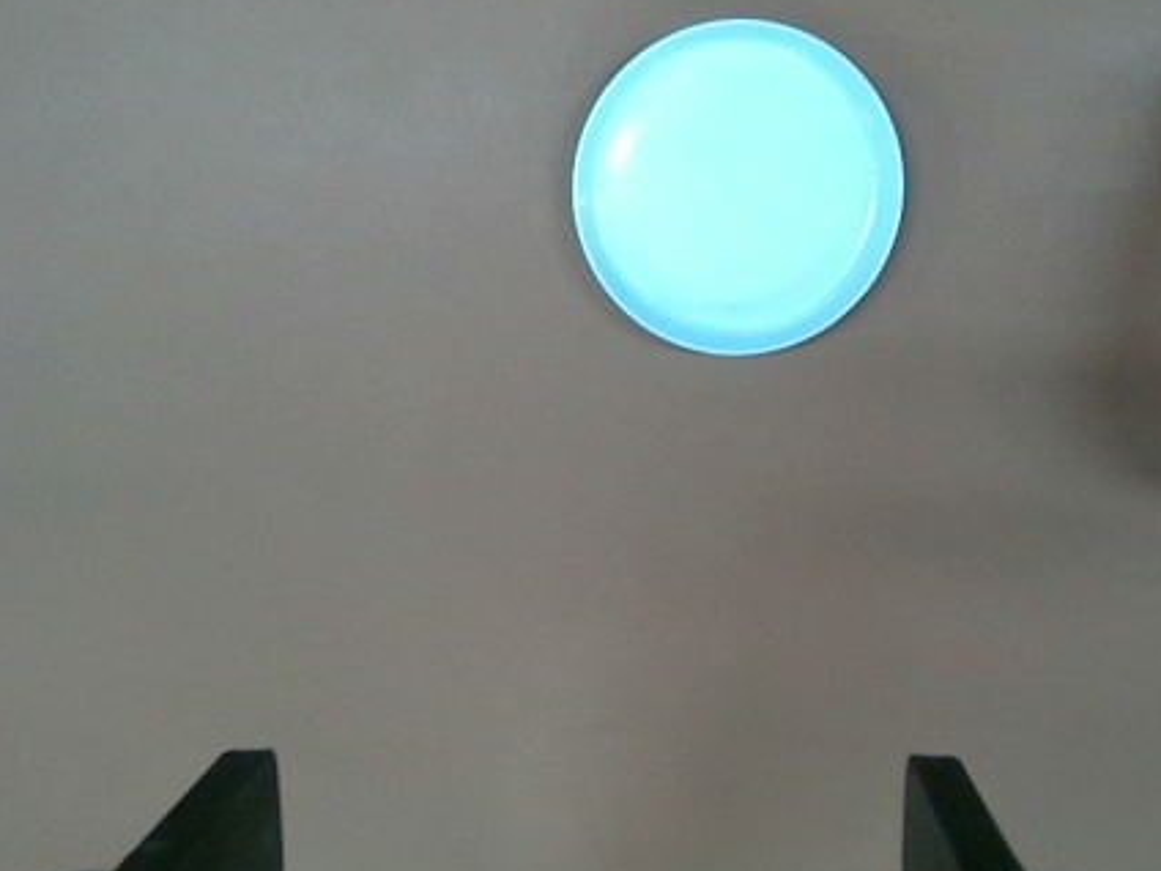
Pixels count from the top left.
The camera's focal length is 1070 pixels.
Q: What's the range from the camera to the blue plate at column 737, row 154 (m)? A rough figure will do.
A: 0.61 metres
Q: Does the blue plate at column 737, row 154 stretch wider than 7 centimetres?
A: Yes
